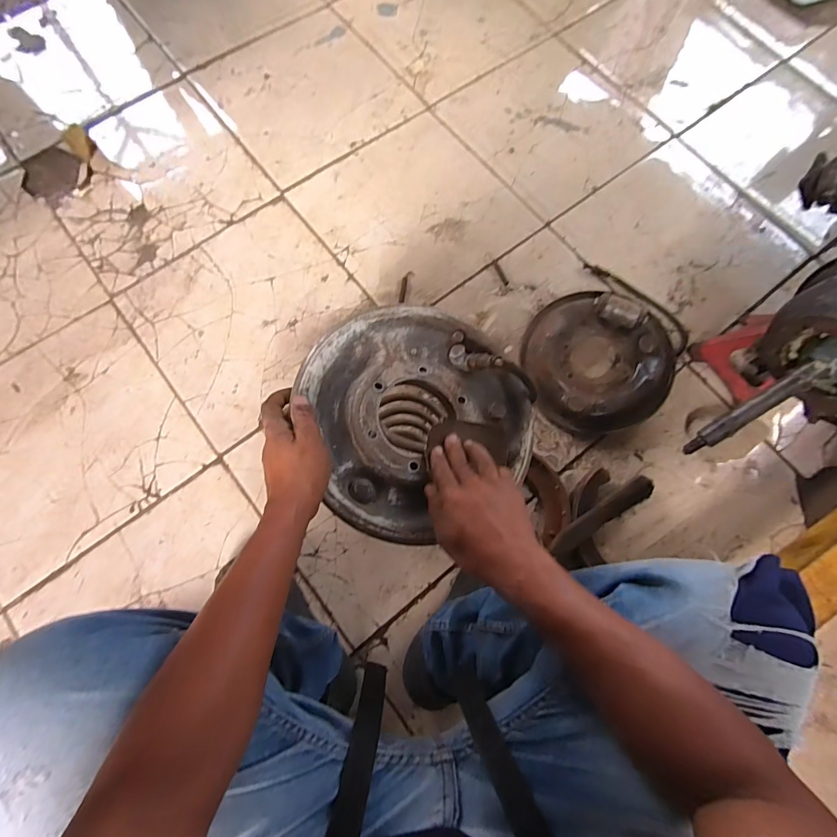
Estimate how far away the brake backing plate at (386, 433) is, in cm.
49.3
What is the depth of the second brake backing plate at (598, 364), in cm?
81.9
